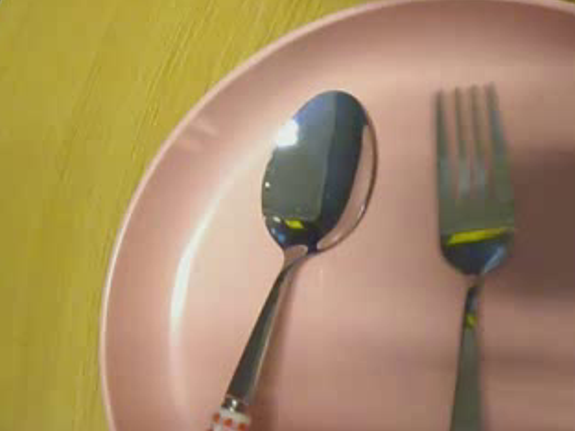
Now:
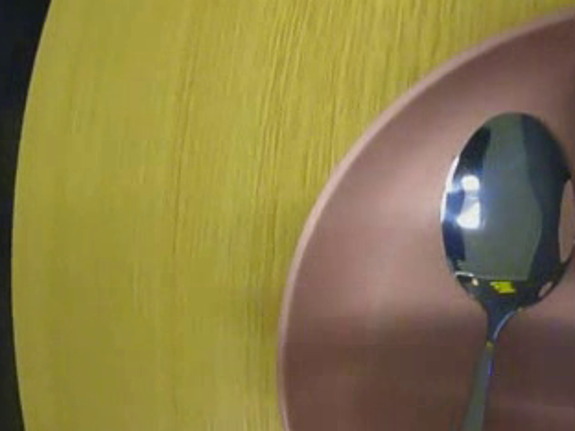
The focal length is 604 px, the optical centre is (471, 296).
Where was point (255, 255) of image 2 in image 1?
[113, 211]
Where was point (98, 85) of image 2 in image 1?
[26, 62]
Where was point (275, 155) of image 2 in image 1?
[149, 127]
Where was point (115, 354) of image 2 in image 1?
out of view
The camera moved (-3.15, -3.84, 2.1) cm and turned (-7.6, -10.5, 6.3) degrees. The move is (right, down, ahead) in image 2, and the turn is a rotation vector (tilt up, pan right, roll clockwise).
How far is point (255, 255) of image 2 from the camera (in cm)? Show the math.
Same point in image 1: (113, 211)
Lens distortion: too large to triangulate
Estimated depth ≈ 21.2 cm
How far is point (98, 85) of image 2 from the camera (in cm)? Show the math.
Same point in image 1: (26, 62)
Lens distortion: too large to triangulate
Estimated depth ≈ 26.7 cm
